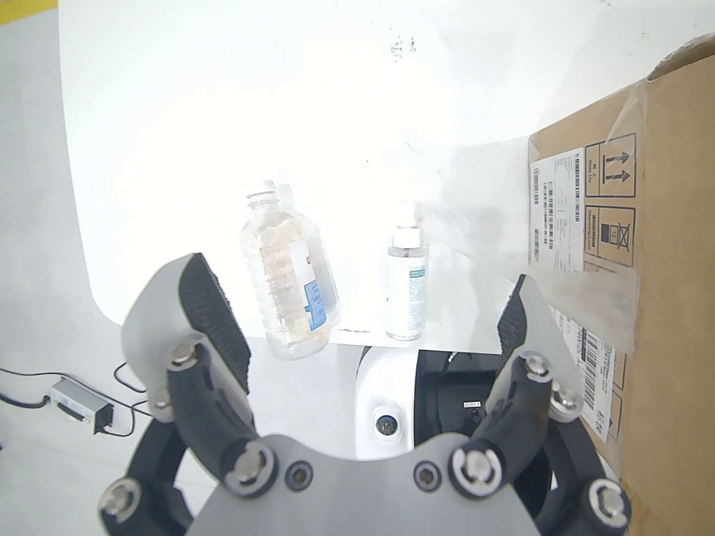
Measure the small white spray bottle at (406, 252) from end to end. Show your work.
Actual size ≈ 14.4 cm
Opposite edges: (405, 340), (408, 202)
Size in pixels = √((408 - 405)² + (340 - 202)²) = 138 px
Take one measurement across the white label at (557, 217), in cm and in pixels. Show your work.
Actual size ≈ 8.9 cm
Opposite edges: (557, 155), (557, 269)
Size in pixels = 269 - 155 = 114 px
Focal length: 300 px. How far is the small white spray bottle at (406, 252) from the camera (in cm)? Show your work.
Depth = focal length · actual size / size in pixels = 300 · 14.4 / 138 = 31.3 cm
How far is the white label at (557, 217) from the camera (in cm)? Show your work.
Depth = focal length · actual size / size in pixels = 300 · 8.9 / 114 = 23.4 cm
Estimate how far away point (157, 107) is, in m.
0.336
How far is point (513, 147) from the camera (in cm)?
29.3
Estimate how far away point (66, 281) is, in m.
1.180
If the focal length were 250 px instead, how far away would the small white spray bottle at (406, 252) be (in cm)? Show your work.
Depth = focal length · actual size / size in pixels = 250 · 14.4 / 138 = 26.1 cm
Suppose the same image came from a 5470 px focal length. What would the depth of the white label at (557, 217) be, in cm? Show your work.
Depth = focal length · actual size / size in pixels = 5470 · 8.9 / 114 = 427.0 cm
